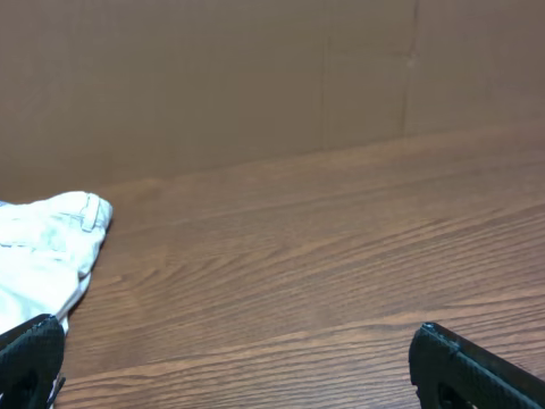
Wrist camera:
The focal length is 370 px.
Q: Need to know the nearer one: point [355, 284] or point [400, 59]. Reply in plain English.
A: Point [355, 284] is in front.
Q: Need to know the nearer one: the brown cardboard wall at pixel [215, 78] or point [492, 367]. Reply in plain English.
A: Point [492, 367] is in front.
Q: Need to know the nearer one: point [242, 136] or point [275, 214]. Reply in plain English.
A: Point [275, 214] is in front.
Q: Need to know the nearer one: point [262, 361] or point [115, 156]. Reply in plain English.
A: Point [262, 361] is in front.
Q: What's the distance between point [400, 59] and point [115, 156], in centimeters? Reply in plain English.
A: I'd say 47.9 cm.
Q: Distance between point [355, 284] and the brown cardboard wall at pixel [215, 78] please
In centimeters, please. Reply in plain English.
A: approx 36.5 cm
